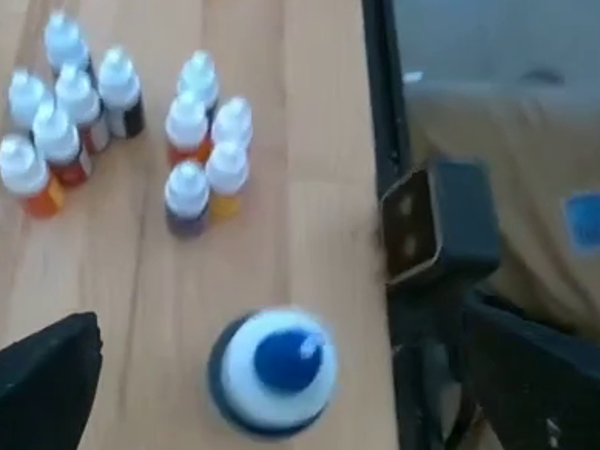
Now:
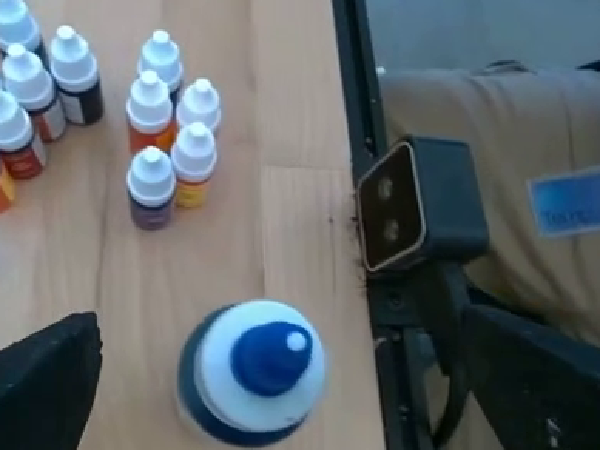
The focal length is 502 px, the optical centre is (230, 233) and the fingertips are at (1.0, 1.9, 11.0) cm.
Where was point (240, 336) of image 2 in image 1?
[261, 341]
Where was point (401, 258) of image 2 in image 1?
[418, 272]
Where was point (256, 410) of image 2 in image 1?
[273, 408]
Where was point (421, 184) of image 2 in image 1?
[438, 205]
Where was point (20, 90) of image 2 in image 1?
[70, 108]
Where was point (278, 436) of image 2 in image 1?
[292, 432]
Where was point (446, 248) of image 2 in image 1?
[460, 265]
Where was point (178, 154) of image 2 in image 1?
[211, 170]
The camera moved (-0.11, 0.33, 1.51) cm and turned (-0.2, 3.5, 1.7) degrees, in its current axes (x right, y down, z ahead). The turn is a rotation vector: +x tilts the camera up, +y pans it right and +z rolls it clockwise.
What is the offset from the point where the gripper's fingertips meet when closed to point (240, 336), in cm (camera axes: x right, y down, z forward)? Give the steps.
In image 1: (261, 341)
Lens distortion: small
With the camera's turn undone = (261, 341) rotated by (0.2, -3.5, -1.7) degrees = (233, 338)
Parallax in x = 233 - 240 = -7 px, too small to triangulate
Estimated depth ≈ 10.2 cm
Right of the camera = (x - centre x) · depth / focal length = (240 - 230) · 10.2 / 502 = 0.2 cm
Down from the camera = (y - centre y) · depth / focal length = (336 - 233) · 10.2 / 502 = 2.1 cm
Offset = (right, down, depth) - fingertips = (0.2, 2.1, 10.2) - (1.0, 1.9, 11.0) = (-0.8, 0.2, -0.8) cm
Between the fingers? yes
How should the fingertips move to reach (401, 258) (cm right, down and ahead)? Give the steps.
In image 1: (418, 272)
Lens distortion: small
With the camera's turn undone = (418, 272) rotated by (0.2, -3.5, -1.7) degrees = (385, 264)
Parallax in x = 385 - 401 = -16 px
Pixels from centre = 385 - 230 = 155 px
Depth = (focal length · move right - pixels from centre · move ahead) / parallax = (502 · (-0.11) - 155 · 1.51) / (-16) = (-55.22 - 234.05) / (-16) = -289.27 / (-16) = 18.1 cm
Right of the camera = (x - centre x) · depth / focal length = (401 - 230) · 18.1 / 502 = 6.2 cm
Down from the camera = (y - centre y) · depth / focal length = (258 - 233) · 18.1 / 502 = 0.9 cm
Offset = (right, down, depth) - fingertips = (6.2, 0.9, 18.1) - (1.0, 1.9, 11.0) = (5.2, -1.0, 7.1) cm
Between the fingers? no
